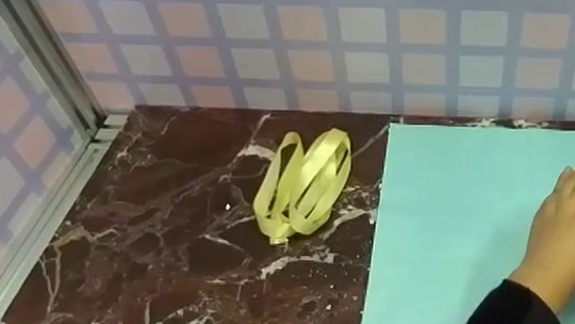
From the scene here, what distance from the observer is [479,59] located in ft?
2.309

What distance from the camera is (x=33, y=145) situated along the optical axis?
87.6cm

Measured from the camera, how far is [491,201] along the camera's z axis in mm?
669

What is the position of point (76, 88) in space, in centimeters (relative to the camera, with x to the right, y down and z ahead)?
(-29.2, -10.7, 90.6)

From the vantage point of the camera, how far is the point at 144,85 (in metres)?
0.899

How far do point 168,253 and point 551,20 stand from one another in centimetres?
54.3

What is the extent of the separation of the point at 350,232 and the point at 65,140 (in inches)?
18.70

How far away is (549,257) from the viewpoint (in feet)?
1.582

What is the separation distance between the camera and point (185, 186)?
79.2cm

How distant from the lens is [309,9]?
725mm

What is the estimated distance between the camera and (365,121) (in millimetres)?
815

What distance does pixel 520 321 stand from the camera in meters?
0.429

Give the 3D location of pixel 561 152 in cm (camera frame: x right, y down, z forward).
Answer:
(36.9, -1.1, 70.2)

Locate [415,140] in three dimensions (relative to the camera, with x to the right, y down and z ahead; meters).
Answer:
(0.176, -0.030, 0.766)
